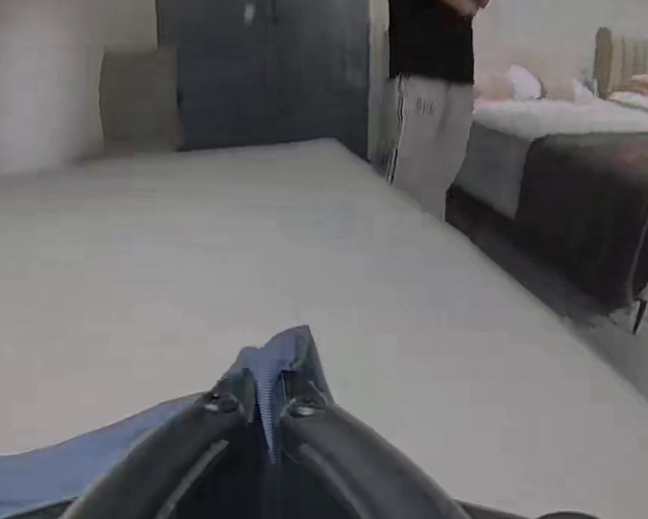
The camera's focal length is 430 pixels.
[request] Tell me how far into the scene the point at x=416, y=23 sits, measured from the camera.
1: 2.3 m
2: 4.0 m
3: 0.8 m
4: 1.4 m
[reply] 4
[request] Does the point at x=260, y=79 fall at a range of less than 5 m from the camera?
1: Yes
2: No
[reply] 1
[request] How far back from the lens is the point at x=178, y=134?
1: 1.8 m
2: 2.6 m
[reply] 1
